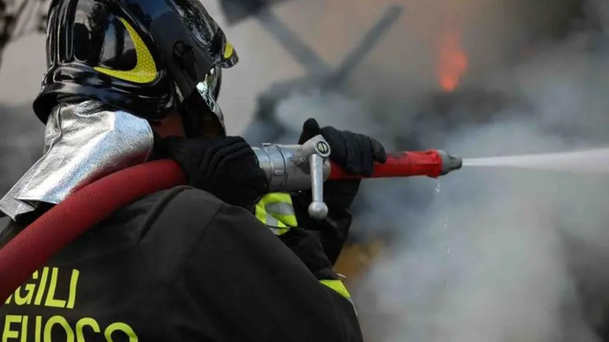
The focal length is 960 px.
How big is the depth gap between the spot at (386, 21) and the red nozzle near (408, 166), in m? Round it. Format: JSON
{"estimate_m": 0.3}

quick q: the reflective band on sleeve near (276, 212) under 3 m from the cam? Format: JSON
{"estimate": true}

Please identify which of the spot at (272, 111) and the spot at (279, 282) is nearest the camera. Format: JSON
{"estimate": "spot at (279, 282)"}

